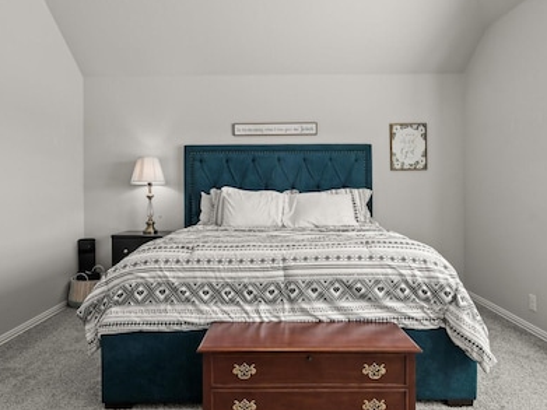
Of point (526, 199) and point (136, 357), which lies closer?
point (136, 357)

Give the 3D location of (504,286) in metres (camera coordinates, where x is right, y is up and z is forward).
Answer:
(1.94, -0.68, 3.68)

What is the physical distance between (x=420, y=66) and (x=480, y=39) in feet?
1.88

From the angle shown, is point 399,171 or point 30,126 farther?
point 399,171

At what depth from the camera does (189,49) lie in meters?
4.12

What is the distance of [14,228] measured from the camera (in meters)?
3.27

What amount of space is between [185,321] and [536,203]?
267 centimetres

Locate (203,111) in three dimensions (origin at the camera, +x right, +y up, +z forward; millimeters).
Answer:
(-709, 954, 4402)

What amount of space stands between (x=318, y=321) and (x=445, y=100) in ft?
10.4

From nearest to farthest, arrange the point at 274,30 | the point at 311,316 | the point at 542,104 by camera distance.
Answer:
the point at 311,316 < the point at 542,104 < the point at 274,30

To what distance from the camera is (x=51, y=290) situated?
3.81 m

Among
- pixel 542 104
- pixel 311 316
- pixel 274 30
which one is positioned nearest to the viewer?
pixel 311 316

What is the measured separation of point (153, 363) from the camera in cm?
217

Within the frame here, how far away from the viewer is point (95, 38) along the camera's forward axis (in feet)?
13.2

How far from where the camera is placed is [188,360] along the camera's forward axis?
217cm

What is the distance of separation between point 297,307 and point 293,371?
41cm

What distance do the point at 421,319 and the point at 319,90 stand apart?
2.83 metres

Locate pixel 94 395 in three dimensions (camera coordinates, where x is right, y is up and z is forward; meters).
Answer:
(-0.93, -0.99, 2.32)

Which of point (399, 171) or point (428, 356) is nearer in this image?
point (428, 356)

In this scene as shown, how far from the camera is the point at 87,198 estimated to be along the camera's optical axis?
443 cm

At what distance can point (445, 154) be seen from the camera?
174 inches

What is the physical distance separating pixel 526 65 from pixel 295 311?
268 centimetres

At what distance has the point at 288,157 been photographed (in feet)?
14.2
